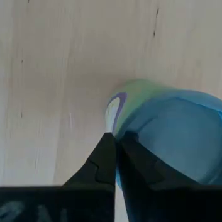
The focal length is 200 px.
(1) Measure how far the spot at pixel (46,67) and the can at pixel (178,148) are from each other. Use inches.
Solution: 4.5 in.
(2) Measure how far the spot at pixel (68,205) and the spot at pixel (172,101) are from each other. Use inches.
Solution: 3.5 in.
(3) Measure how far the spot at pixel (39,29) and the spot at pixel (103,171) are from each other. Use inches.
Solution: 5.2 in.
